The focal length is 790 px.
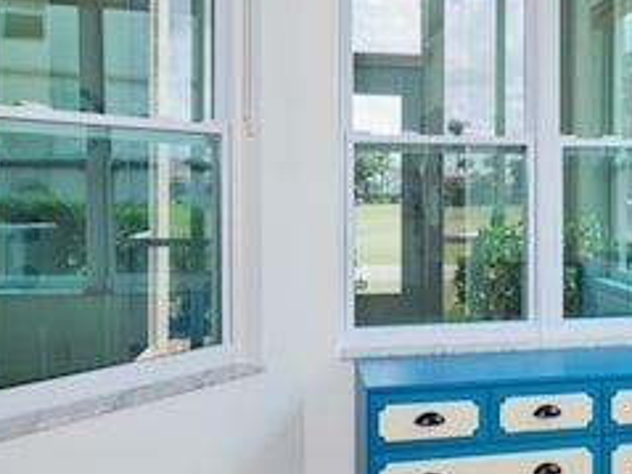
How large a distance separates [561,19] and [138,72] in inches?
63.8

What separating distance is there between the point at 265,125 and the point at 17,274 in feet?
2.94

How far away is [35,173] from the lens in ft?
7.88

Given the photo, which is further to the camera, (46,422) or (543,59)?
(543,59)

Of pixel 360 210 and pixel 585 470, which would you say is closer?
pixel 585 470

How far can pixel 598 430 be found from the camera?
8.42 ft

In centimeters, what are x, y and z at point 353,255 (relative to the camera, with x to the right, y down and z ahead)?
(16, 7, 307)

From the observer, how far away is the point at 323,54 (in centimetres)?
288

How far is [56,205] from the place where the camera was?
8.05 feet

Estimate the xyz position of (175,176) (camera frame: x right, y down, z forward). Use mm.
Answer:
(-433, -204, 2718)

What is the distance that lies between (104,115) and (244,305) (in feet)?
2.62

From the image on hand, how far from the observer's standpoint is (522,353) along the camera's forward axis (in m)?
2.93

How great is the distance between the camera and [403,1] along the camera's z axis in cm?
302

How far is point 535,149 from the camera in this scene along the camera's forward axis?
3057 millimetres

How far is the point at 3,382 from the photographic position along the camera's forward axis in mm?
2339

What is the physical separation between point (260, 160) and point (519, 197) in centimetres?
106

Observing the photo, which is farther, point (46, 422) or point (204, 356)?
point (204, 356)

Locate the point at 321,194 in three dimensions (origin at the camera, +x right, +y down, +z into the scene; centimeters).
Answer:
(4, -16, 292)

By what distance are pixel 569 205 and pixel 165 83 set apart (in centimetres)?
162

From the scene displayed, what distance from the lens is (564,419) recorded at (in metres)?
2.56

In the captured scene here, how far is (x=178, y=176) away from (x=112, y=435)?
83 centimetres
